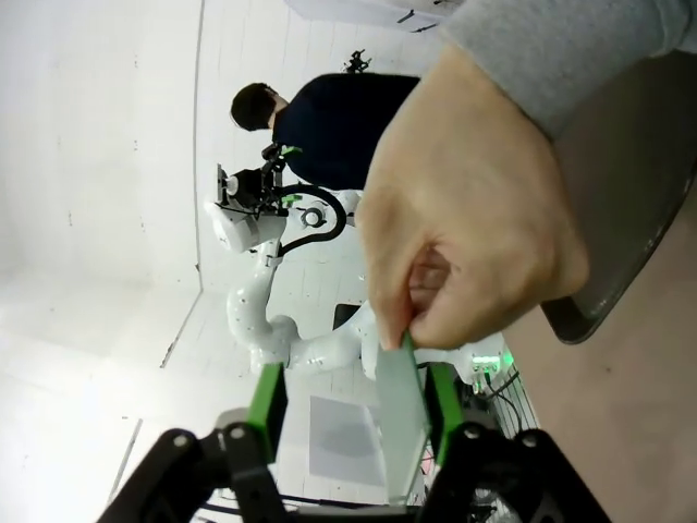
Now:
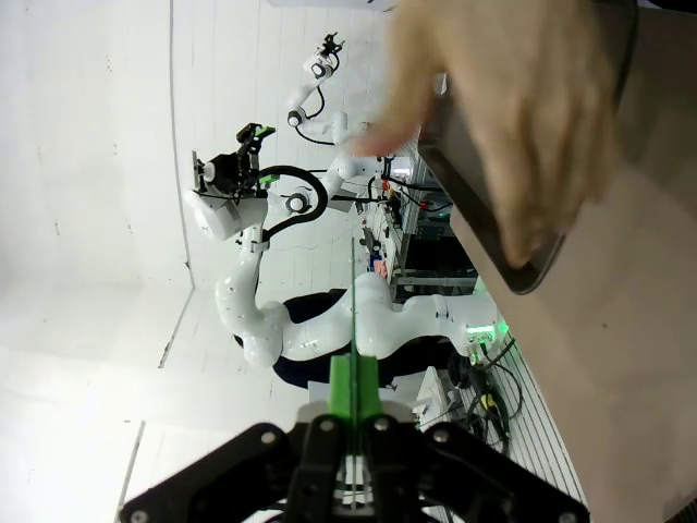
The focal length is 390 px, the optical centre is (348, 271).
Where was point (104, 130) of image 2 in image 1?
[125, 126]
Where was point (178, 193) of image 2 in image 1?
[194, 196]
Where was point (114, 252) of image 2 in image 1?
[126, 248]
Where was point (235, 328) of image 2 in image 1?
[244, 340]
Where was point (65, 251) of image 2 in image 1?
[77, 242]
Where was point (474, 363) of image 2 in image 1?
[477, 392]
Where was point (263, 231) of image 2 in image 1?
[279, 246]
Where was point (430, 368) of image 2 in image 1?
hidden
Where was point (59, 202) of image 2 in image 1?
[75, 193]
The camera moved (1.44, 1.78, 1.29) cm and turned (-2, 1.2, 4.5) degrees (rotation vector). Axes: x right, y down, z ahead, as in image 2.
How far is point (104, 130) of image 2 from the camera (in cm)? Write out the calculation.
Match in image 1: (125, 126)
Lens distortion: too large to triangulate
Depth by eye ≈ 270.4 cm
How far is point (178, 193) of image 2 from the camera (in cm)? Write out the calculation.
Match in image 1: (194, 196)
Lens distortion: too large to triangulate
Depth by eye ≈ 312.4 cm
